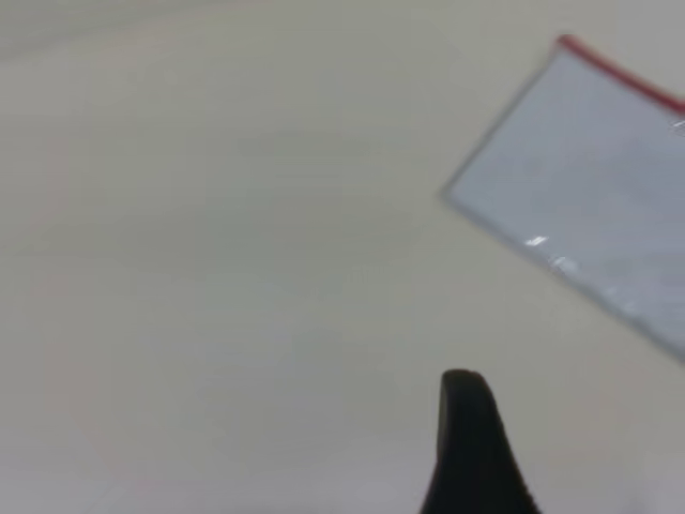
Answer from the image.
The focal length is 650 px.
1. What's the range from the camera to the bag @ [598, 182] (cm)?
61.8 centimeters.
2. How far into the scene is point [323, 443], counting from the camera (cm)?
50.4 centimeters.
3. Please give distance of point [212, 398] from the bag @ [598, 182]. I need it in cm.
39.9 centimeters.
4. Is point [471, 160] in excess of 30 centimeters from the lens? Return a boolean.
True
